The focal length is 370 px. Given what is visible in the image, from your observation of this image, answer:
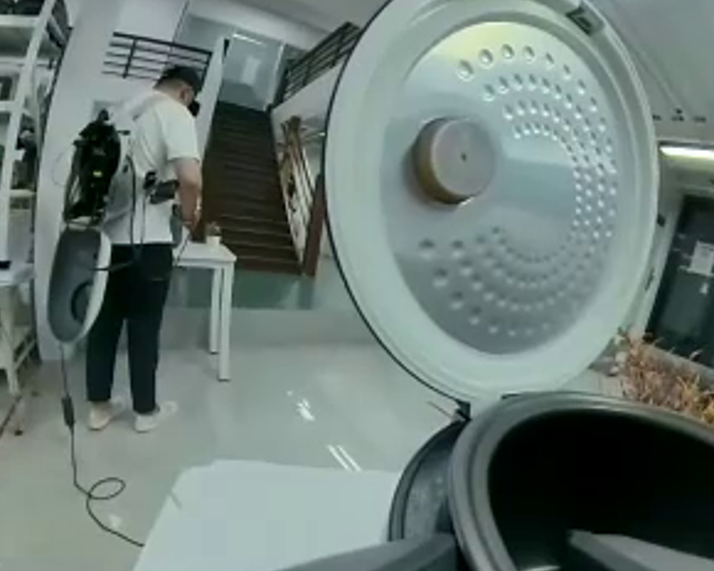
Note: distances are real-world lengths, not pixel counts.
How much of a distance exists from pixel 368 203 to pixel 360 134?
0.028m

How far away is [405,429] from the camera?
217.6 centimetres

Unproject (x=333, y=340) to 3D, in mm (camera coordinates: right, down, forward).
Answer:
(-216, 486, 3430)

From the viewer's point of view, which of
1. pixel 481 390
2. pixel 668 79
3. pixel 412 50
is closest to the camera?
pixel 412 50

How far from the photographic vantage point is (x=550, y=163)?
0.209 meters

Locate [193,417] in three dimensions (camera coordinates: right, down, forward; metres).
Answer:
(-0.928, 0.671, 2.049)

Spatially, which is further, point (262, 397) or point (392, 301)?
point (262, 397)

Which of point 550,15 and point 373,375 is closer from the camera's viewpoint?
point 550,15

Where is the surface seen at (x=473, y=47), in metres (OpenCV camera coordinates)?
(0.050, -0.125, 0.176)

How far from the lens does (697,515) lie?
0.318 feet

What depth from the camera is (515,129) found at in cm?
19.5

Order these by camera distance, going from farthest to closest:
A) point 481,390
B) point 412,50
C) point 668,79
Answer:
1. point 668,79
2. point 481,390
3. point 412,50

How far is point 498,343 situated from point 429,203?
9.6cm

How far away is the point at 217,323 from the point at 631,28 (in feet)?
11.548

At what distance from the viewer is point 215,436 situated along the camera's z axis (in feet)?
6.289

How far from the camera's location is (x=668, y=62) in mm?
2006

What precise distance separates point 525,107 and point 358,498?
437 mm

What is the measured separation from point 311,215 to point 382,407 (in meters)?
3.263

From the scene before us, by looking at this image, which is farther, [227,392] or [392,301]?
[227,392]

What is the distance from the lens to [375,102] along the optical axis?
157 mm

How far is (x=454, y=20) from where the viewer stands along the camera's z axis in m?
0.165

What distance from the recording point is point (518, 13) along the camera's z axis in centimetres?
17.6

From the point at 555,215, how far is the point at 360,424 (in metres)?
2.158
